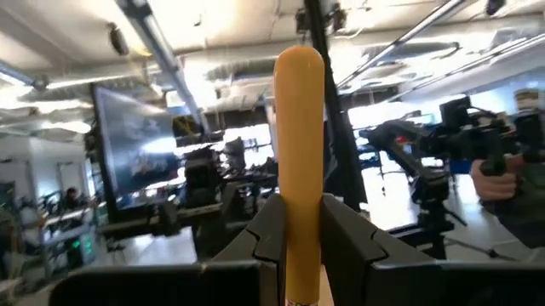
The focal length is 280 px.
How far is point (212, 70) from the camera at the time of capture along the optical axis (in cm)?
312.8

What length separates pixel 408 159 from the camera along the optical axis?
823 mm

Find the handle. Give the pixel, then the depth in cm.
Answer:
(299, 161), 9.7 cm

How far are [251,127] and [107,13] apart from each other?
2409 mm

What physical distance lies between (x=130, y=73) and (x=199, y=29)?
3.455 ft

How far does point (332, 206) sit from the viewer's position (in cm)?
9.1

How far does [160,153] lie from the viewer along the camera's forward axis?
1.395 m

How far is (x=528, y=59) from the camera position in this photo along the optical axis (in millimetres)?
3746

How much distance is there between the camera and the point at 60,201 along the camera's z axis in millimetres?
4131

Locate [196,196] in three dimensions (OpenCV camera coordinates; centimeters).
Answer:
(-13.5, 7.1, 47.6)

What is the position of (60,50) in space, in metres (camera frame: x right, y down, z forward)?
(-2.151, -1.061, 2.744)

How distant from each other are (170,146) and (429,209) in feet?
4.186

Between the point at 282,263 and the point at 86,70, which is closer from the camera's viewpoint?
the point at 282,263

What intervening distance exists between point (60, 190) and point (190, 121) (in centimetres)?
232.4

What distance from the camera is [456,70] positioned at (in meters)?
4.178

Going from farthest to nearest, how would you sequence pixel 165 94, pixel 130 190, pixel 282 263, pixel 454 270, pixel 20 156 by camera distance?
pixel 20 156
pixel 165 94
pixel 130 190
pixel 282 263
pixel 454 270

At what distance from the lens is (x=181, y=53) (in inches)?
116.53

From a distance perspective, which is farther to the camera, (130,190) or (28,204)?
(28,204)
